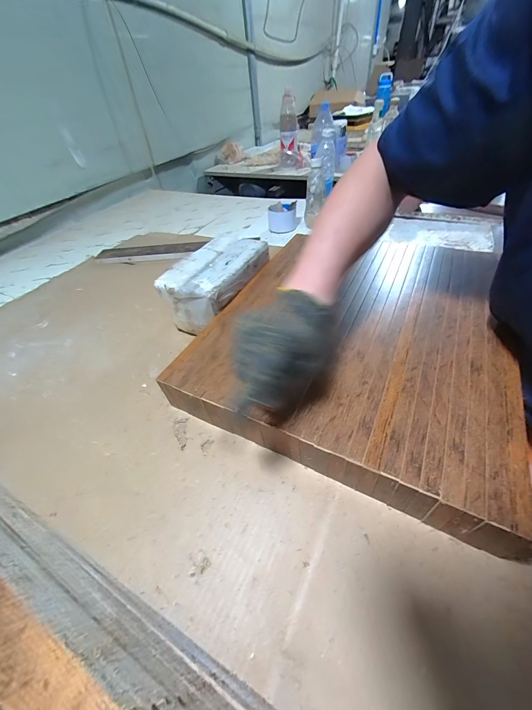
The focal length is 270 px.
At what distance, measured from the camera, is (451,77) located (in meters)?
0.222

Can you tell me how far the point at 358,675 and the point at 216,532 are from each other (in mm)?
151

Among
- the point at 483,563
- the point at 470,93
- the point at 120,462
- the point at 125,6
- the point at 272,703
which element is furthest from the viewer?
the point at 125,6

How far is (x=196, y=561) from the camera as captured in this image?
26.1 centimetres

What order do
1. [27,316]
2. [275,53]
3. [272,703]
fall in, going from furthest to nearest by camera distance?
[275,53] > [27,316] > [272,703]

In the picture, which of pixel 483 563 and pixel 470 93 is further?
pixel 483 563

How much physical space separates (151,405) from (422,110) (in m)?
0.460

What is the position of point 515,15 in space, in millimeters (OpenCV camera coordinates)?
(160, -217, 175)

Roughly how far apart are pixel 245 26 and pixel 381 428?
221.8cm

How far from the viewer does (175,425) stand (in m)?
0.374

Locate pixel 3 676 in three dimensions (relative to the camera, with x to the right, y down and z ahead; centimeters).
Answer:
(-11.8, 14.4, 12.2)

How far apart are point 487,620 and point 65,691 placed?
28.9 centimetres

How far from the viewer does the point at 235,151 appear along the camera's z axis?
62.71 inches

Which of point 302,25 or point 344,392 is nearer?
point 344,392

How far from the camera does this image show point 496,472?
23.2 centimetres

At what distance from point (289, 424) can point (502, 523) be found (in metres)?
0.182

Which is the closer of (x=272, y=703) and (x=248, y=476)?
(x=272, y=703)

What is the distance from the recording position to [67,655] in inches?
4.93

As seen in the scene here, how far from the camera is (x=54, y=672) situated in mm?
121

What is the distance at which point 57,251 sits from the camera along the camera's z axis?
0.862 metres

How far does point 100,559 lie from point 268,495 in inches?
6.92

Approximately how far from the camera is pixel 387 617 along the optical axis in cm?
21.8

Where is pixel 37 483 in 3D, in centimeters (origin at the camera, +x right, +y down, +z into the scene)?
(-27.8, 15.7, 33.3)
